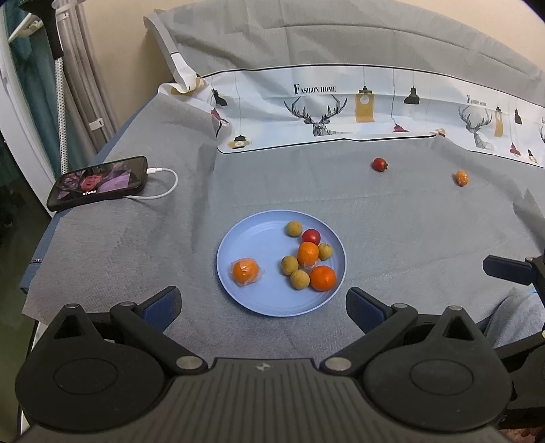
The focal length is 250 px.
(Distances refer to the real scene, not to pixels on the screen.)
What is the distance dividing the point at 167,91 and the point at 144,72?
0.437 m

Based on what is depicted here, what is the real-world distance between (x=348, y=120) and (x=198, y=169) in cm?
49.1

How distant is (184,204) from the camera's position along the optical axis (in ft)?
1.266

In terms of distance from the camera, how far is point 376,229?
1.419 feet

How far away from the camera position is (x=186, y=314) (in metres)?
0.285

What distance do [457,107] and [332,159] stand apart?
21.33 inches

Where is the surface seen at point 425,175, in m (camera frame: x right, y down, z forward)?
(0.390, -0.127, 0.521)

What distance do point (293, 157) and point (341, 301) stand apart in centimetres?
37.1

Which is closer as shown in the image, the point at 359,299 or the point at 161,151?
the point at 359,299

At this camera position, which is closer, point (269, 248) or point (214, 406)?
point (214, 406)

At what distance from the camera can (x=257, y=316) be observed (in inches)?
13.10

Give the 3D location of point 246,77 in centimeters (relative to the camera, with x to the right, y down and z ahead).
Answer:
(-5.3, -40.8, 59.9)

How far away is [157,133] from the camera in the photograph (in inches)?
15.82

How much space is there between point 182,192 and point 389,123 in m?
0.636

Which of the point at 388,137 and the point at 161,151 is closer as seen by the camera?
the point at 161,151

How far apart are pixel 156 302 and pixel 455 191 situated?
2.128ft

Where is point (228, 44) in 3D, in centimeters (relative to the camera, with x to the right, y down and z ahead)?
(-10.0, -48.9, 54.2)

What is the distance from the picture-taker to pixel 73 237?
0.769 ft

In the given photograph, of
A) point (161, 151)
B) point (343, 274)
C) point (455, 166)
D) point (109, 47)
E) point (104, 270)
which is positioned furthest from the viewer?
point (109, 47)

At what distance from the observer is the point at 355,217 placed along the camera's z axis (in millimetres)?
456

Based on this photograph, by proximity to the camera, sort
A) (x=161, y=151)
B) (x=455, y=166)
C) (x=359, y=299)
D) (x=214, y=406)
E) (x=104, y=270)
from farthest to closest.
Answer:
(x=455, y=166) > (x=161, y=151) > (x=104, y=270) > (x=359, y=299) > (x=214, y=406)

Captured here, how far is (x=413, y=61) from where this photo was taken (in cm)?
53.5

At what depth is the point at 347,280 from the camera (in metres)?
0.369
